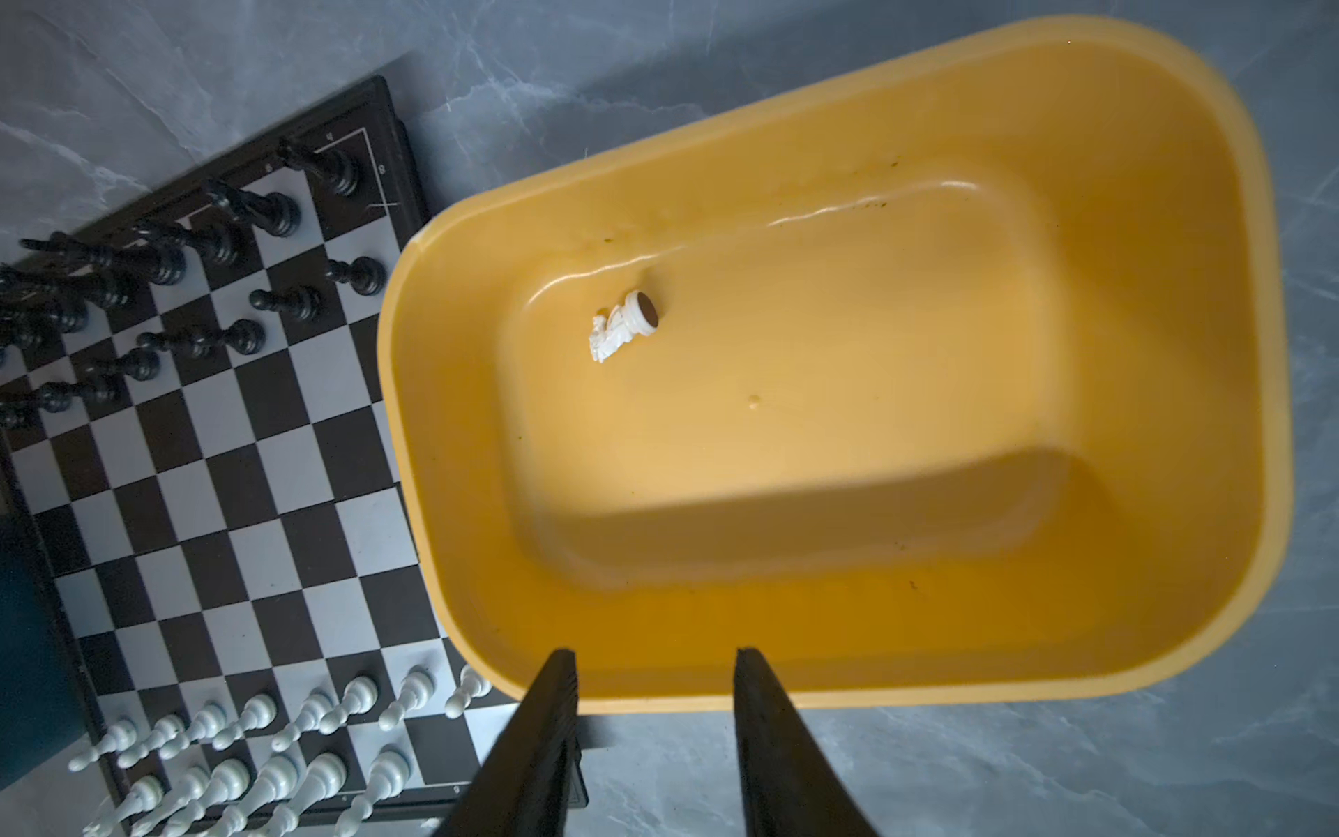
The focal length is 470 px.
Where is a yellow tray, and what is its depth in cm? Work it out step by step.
Location: (1194, 363)
Endpoints: (786, 94), (914, 704)
Span in pixels = √((914 − 786)² + (704 − 94)²) = 623 px
Physical span ≈ 16.4 cm
Distance = focal length × physical span / span in pixels = 470 × 16.4 / 623 = 12.4 cm
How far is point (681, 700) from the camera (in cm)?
15.0
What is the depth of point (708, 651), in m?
0.167
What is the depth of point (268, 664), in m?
0.249
